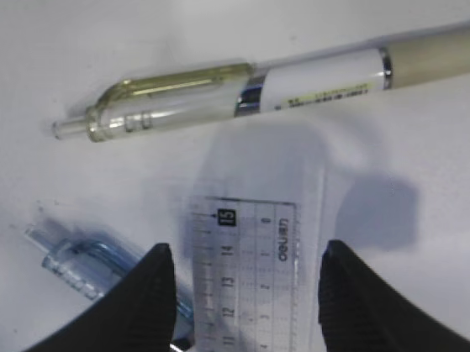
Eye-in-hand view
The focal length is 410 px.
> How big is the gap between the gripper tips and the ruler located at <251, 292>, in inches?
0.4
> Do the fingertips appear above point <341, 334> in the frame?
yes
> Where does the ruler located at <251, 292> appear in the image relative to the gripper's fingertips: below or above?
below
